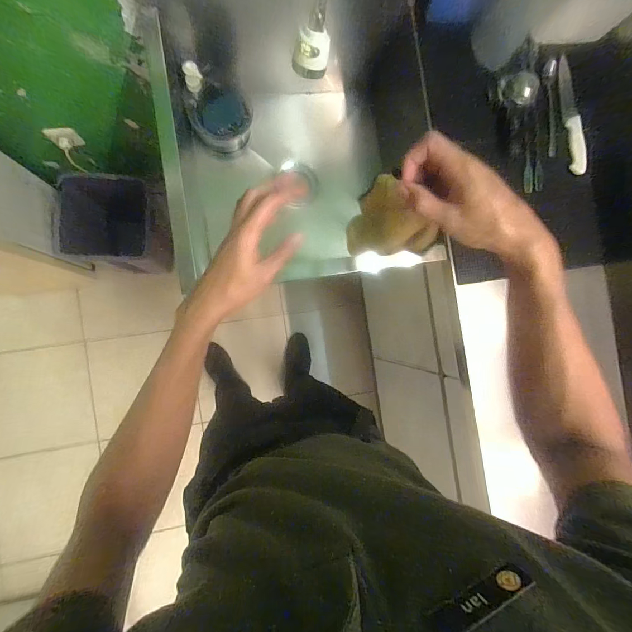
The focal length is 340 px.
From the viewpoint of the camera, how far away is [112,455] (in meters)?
0.35

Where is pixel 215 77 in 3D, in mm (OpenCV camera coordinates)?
(-238, -563, 815)

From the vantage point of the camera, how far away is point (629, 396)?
80.0cm

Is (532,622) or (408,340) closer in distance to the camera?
(532,622)

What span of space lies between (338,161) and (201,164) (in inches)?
17.36

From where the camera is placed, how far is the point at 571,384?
342 mm

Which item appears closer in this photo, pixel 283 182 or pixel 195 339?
pixel 195 339

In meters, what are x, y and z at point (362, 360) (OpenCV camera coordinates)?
(0.215, 0.210, 1.609)

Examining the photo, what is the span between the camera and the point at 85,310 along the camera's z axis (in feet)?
4.64

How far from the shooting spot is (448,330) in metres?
0.79

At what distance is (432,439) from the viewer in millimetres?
1096

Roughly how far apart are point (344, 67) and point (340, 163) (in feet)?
0.83

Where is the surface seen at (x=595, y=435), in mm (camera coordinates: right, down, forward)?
(269, 115, 331)

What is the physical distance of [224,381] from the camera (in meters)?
1.46

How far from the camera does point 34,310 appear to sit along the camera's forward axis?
4.556 feet

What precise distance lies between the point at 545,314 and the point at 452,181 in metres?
0.16

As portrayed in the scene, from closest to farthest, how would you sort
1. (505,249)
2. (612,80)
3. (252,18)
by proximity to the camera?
(505,249) < (612,80) < (252,18)

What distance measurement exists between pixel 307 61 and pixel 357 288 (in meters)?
1.13

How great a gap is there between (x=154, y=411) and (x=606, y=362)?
2.968 ft

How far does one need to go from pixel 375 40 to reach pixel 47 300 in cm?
148.0

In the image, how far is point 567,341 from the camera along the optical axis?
1.105 ft

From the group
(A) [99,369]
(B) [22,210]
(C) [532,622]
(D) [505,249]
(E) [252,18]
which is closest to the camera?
(C) [532,622]

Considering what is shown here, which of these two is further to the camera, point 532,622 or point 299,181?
point 299,181
